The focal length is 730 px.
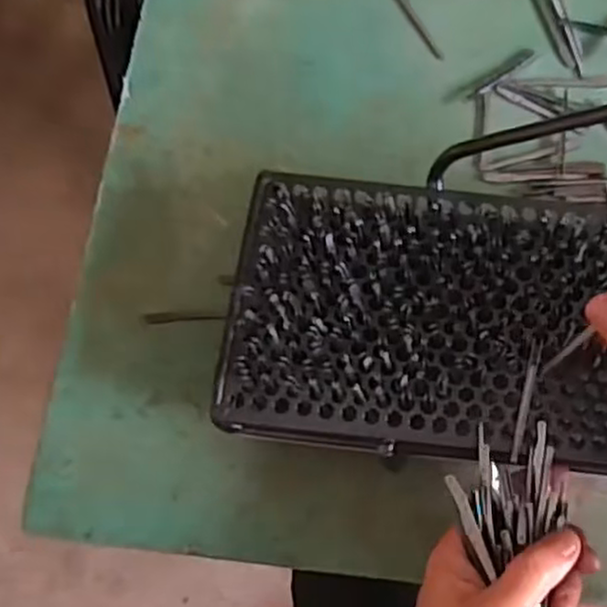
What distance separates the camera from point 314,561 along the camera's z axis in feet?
1.391

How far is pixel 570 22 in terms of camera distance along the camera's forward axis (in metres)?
0.504

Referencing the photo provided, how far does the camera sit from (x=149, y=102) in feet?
1.778

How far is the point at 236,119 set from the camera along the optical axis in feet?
1.739

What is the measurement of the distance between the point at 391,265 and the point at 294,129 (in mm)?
173

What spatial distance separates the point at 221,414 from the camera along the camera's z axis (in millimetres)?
392

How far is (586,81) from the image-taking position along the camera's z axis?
19.18 inches

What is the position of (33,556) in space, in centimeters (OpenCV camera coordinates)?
(-36.6, 36.0, 109.6)

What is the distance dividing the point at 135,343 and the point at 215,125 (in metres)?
0.157

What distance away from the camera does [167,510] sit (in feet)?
1.485

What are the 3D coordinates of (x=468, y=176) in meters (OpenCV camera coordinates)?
(0.110, -0.082, 0.479)

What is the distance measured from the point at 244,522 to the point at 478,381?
16.7 cm

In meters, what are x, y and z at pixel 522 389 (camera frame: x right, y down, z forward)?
(0.113, 0.045, 0.362)

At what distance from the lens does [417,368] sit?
375 millimetres

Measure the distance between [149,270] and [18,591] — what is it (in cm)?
80.3

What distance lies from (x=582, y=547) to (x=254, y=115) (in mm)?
355

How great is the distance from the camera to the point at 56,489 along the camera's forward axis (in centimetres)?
46.5

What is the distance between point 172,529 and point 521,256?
0.848ft
